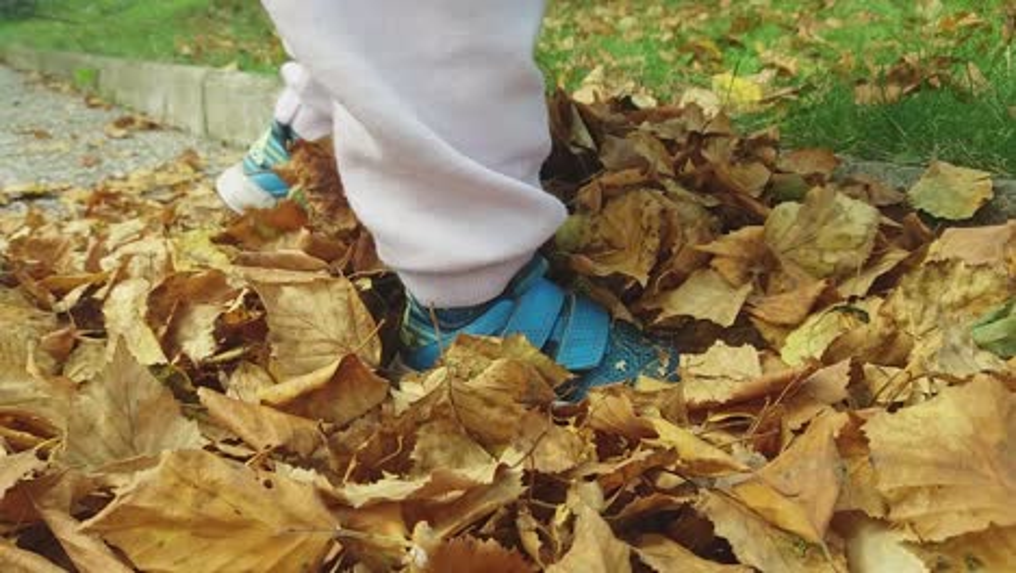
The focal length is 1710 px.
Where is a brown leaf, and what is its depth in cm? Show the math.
Position in the image: (124, 417)
Edge pixels: (68, 426), (179, 409)
Size in the image = √((179 − 68)² + (426 − 409)²) = 112 px
Physical size ≈ 5.4 cm
Distance = focal length × physical size / size in the image = 1710 × 5.4 / 112 = 82.4 cm
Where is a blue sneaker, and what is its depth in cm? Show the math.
Position in the image: (545, 333)
Edge pixels: (407, 313), (676, 352)
Size in the image = √((676 − 407)² + (352 − 313)²) = 272 px
Physical size ≈ 15.1 cm
Distance = focal length × physical size / size in the image = 1710 × 15.1 / 272 = 94.9 cm
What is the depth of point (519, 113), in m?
0.92
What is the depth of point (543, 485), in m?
0.80
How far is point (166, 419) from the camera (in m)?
0.82
